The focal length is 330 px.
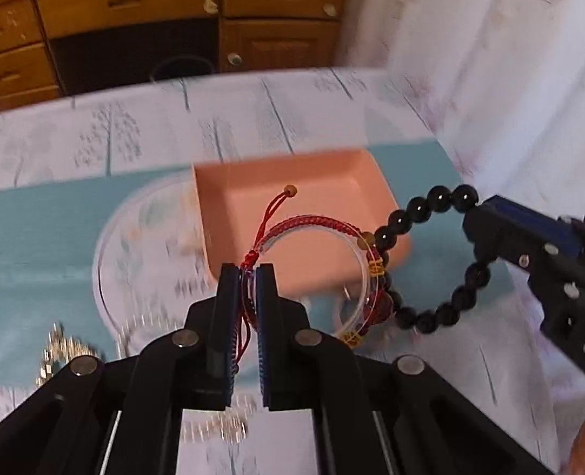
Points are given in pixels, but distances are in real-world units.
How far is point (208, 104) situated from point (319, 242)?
234 millimetres

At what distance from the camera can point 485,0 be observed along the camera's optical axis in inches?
14.15

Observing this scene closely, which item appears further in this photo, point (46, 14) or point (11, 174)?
point (46, 14)

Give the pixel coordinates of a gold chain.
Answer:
[62,353]

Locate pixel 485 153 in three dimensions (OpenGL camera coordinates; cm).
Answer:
(33.6, 12.6, -48.8)

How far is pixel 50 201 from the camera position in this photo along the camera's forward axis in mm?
296

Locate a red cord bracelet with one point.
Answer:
(311,228)

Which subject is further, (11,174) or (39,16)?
(39,16)

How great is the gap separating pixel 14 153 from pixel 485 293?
1.986 feet

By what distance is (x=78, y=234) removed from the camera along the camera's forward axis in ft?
0.942

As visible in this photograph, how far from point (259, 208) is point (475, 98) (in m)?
0.416

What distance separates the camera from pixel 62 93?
756mm

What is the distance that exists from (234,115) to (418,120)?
26.9 centimetres

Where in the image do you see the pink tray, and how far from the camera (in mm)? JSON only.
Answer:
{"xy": [376, 198], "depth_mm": 337}

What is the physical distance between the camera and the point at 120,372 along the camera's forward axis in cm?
6.8

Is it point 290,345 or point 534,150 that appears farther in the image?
point 534,150

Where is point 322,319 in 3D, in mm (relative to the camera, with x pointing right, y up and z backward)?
(28, -74, -295)

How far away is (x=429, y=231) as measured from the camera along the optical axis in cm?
35.8

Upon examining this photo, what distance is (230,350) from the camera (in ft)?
0.265

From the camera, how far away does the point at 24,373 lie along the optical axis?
0.701ft
